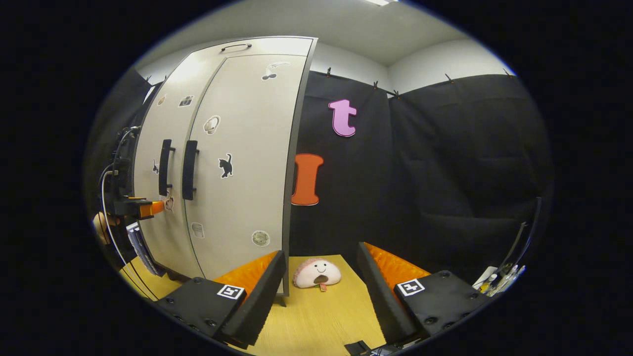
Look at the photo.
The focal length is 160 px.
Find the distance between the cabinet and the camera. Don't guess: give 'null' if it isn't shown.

29.7 cm.

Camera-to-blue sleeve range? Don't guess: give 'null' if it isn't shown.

null

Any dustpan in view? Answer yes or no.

No.

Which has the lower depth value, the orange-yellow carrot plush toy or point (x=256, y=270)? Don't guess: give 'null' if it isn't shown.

null

